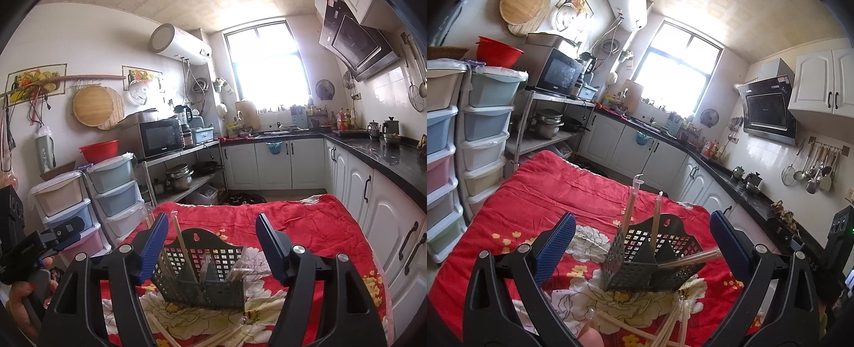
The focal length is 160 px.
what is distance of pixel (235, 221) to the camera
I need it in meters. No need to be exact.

0.5 m

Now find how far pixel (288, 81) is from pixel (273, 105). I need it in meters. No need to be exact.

0.4 m

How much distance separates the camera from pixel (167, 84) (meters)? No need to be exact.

1.7 m

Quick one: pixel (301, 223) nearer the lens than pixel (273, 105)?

Yes

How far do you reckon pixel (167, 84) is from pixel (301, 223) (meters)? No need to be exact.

2.0 m

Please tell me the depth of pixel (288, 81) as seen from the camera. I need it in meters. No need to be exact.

1.9 m

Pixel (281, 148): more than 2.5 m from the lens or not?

No

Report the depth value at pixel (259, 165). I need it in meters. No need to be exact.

1.9 m

